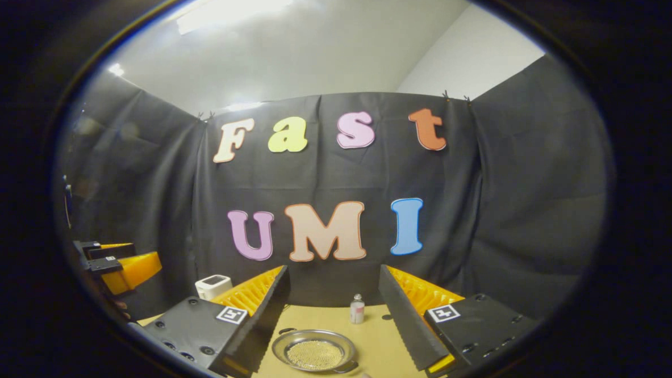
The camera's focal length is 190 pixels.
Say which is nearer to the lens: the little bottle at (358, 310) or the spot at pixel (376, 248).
little bottle at (358, 310)
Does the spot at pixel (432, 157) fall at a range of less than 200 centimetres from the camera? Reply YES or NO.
YES.
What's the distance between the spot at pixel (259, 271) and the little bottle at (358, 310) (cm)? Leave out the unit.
52.6
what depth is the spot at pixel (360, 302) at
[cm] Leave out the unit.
62.0
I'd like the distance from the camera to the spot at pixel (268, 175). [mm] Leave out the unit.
837
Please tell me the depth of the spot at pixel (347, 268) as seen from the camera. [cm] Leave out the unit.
78.7
